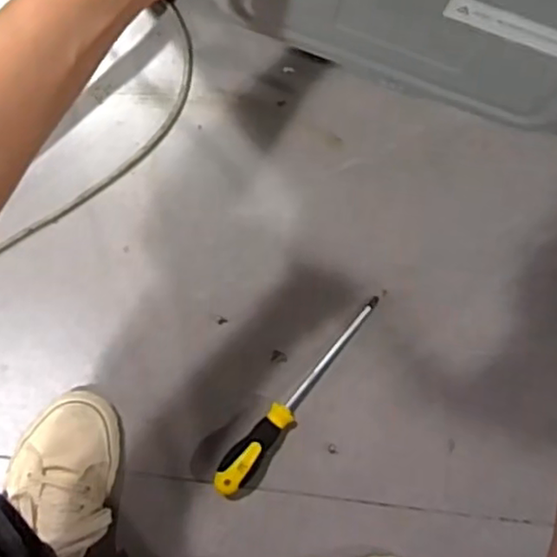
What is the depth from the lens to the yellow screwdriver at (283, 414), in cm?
68.5
